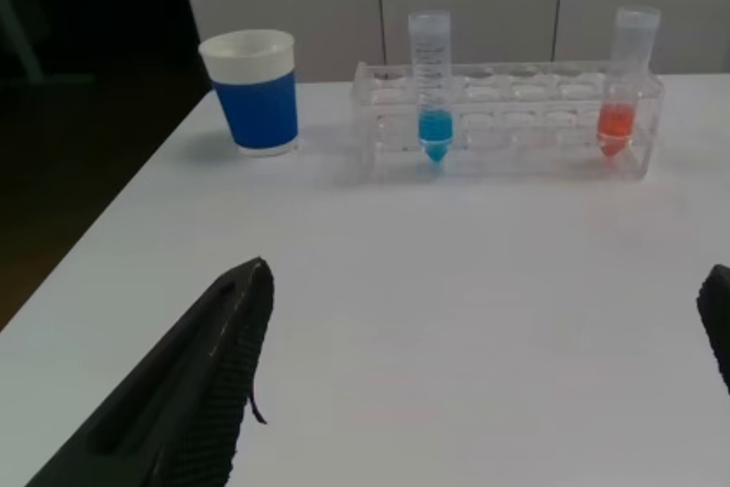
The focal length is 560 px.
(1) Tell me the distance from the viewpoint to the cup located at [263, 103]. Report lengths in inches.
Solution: The cup located at [263, 103] sits about 18.6 inches away.
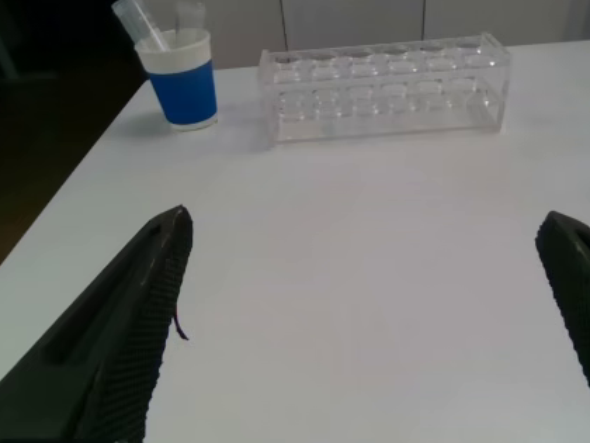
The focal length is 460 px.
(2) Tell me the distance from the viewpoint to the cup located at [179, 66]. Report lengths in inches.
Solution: The cup located at [179, 66] sits about 18.1 inches away.
